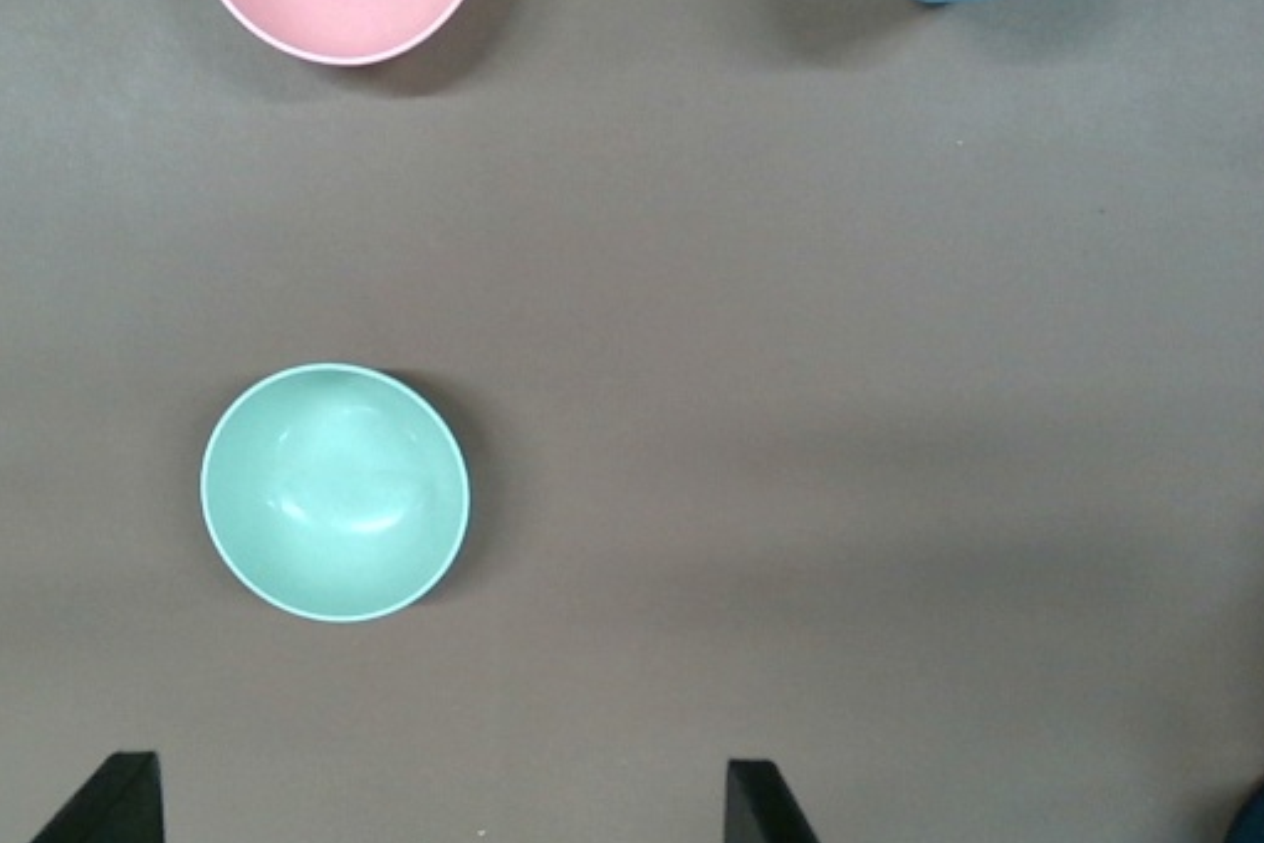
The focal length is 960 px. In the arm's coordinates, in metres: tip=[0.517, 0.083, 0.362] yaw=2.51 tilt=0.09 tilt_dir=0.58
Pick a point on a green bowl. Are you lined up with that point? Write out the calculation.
Green bowl: pixel (337, 490)
Where the gripper would land: (509, 408)
Gap right in the image ≈ -0.095 m
Gap up in the image ≈ -0.046 m
Image right, in the arm's axes = (cos(yaw), sin(yaw)) = (cos(2.51), sin(2.51)) = (-0.807, 0.590)
Image up, in the arm's axes = (-sin(yaw), cos(yaw)) = (-0.590, -0.807)
Move = gap right × image right + gap up × image up = -0.095 × (-0.807, 0.590) + (-0.046) × (-0.590, -0.807) = (0.104, -0.019) m
Target = tip + move = (0.517, 0.083) + (0.104, -0.019) = (0.621, 0.064) m
Distance to move = √(0.104² + (-0.019)²) = 0.106 m
Lined up (within 0.02 m)? 0.106 ≥ 0.02, so no
